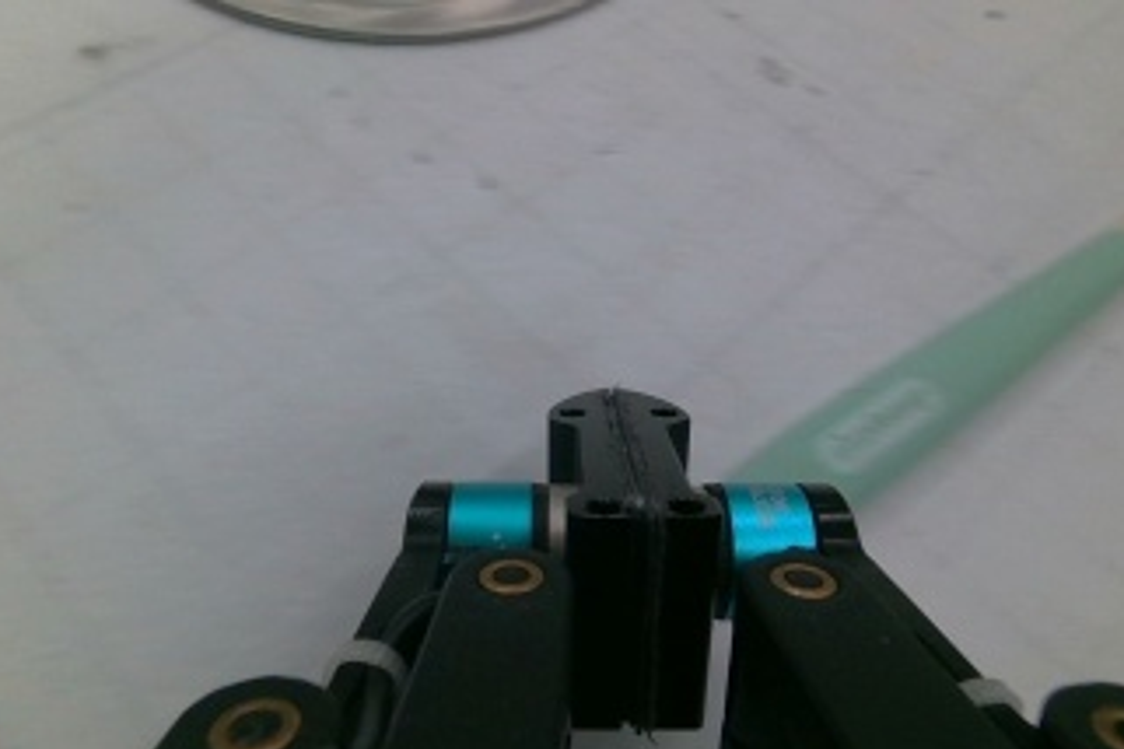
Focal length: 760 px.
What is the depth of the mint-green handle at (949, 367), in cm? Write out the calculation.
Physical size ≈ 1.4 cm
Edges: (931, 341), (976, 408)
Size in pixels = √((976 - 931)² + (408 - 341)²) = 81 px
Distance = focal length · physical size / size in pixels = 760 · 1.4 / 81 = 13.1 cm
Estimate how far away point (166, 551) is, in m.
0.112
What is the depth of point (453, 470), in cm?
12.0
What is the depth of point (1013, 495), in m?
0.125
